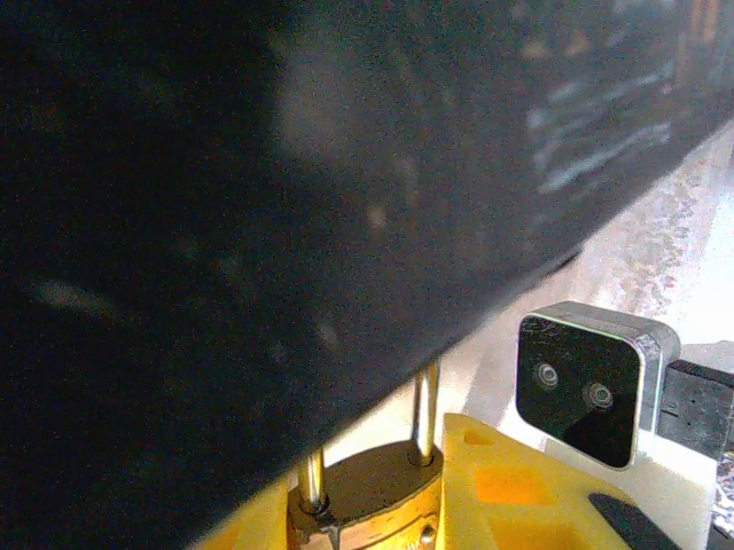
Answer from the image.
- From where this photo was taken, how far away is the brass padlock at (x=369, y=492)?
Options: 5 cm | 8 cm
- 8 cm
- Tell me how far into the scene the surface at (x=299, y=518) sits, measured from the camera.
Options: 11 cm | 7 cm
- 7 cm
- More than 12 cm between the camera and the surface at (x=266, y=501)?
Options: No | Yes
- No
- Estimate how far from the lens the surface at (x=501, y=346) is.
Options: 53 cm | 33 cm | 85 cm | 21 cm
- 21 cm
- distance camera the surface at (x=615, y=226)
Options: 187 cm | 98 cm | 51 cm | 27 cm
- 27 cm
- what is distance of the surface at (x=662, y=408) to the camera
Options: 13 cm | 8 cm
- 13 cm
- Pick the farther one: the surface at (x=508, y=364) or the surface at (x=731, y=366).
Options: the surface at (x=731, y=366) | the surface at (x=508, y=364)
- the surface at (x=508, y=364)
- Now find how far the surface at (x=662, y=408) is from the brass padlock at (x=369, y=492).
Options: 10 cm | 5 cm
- 10 cm
